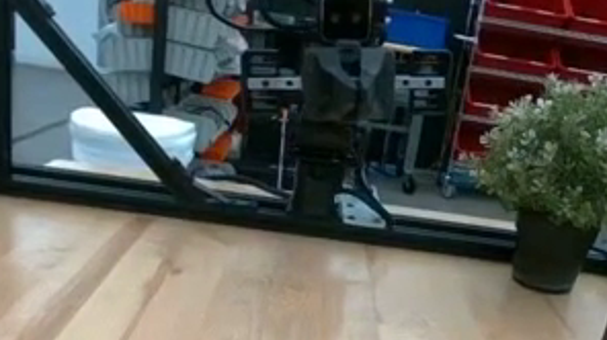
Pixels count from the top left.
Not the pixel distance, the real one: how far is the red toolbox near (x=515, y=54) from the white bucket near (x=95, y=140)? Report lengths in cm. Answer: It's about 329.3 cm.
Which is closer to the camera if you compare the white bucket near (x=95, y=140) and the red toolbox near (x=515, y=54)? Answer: The white bucket is closer.
